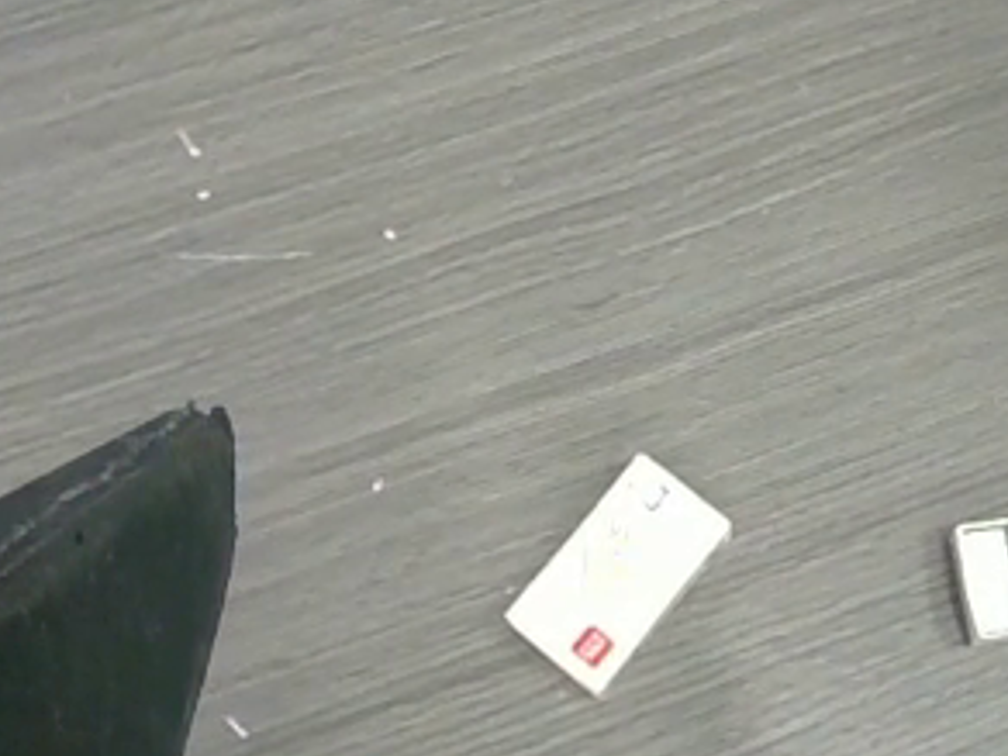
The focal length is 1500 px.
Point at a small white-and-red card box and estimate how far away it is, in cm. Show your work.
Location: (616, 567)
Edge pixels: (550, 658), (686, 488)
Size in pixels = sqrt((686 - 550)^2 + (658 - 488)^2) = 218 px
Real size: about 5.4 cm
Distance = focal length * real size / size in pixels = 1500 * 5.4 / 218 = 37.2 cm
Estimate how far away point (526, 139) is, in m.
0.44
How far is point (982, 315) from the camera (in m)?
0.42
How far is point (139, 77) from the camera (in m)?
0.44
